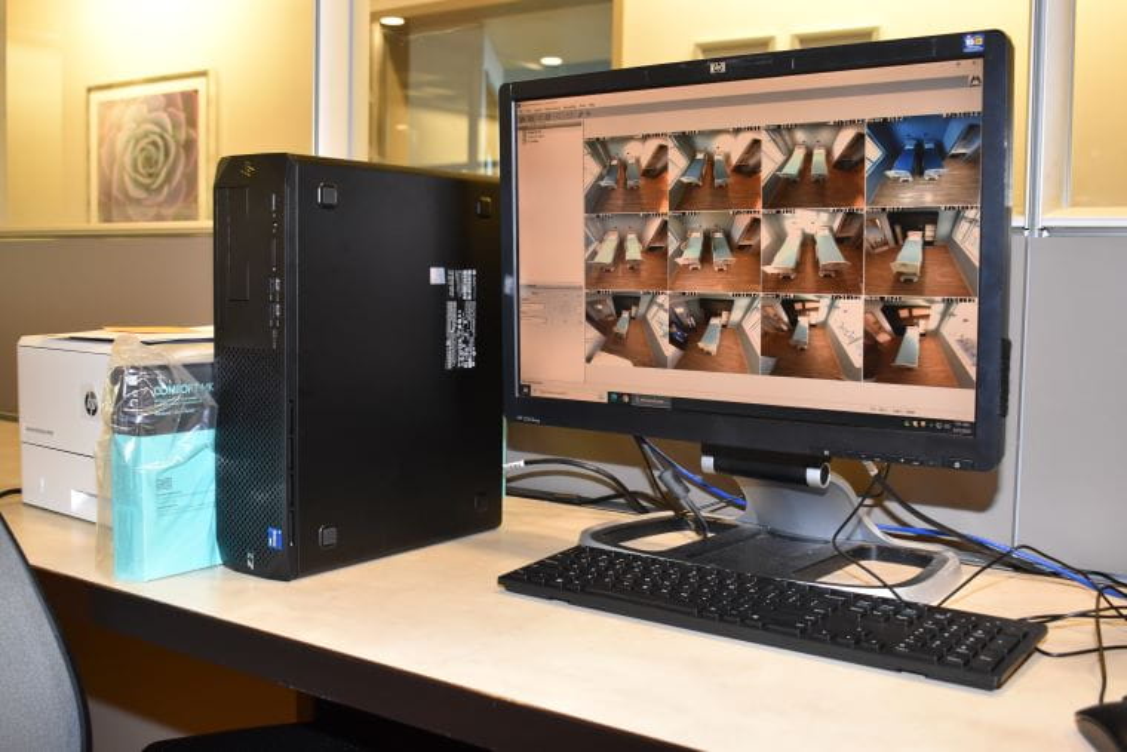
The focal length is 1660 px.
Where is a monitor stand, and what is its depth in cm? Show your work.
Position in the image: (791, 539)
Opposite edges: (586, 530), (957, 559)
Apparent size = sqrt((957 - 586)**2 + (559 - 530)**2) = 372 px
Physical size ~ 33.5 cm
Depth = focal length * physical size / apparent size = 1660 * 33.5 / 372 = 149.5 cm
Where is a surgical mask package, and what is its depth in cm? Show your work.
Position in the image: (157, 462)
Opposite edges: (154, 346), (157, 577)
Apparent size = sqrt((157 - 154)**2 + (577 - 346)**2) = 231 px
Physical size ~ 20.1 cm
Depth = focal length * physical size / apparent size = 1660 * 20.1 / 231 = 144.4 cm
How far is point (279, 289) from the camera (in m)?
1.429
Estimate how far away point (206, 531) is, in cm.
147.9
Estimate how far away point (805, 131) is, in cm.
141.5
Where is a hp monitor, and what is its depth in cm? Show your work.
Position in the image: (767, 249)
Opposite edges: (504, 258), (1007, 245)
Apparent size = sqrt((1007 - 504)**2 + (258 - 245)**2) = 503 px
Physical size ~ 43.5 cm
Depth = focal length * physical size / apparent size = 1660 * 43.5 / 503 = 143.6 cm
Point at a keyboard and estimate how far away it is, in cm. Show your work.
Position in the image: (788, 613)
Opposite edges: (503, 577), (1028, 653)
Apparent size = sqrt((1028 - 503)**2 + (653 - 577)**2) = 530 px
Physical size ~ 40.9 cm
Depth = focal length * physical size / apparent size = 1660 * 40.9 / 530 = 128.1 cm
